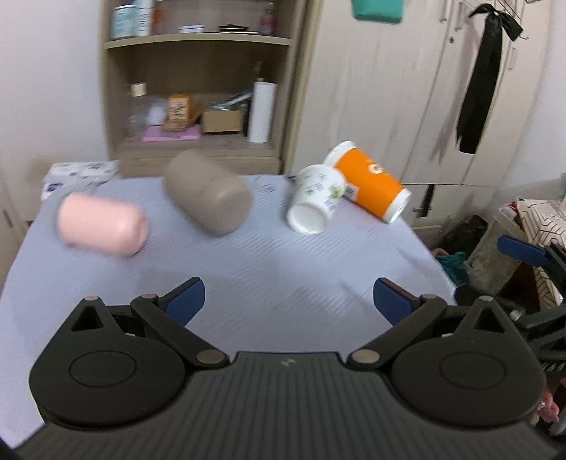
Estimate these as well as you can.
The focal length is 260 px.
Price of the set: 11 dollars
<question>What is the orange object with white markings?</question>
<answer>It is a cup lying on its side.</answer>
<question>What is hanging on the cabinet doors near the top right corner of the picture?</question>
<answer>It is a piece of black fabric.</answer>
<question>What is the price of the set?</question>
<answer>The set costs 11 dollars.</answer>
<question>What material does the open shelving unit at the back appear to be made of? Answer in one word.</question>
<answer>Wood</answer>
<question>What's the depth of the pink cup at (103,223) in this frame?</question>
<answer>~22.9 cm</answer>
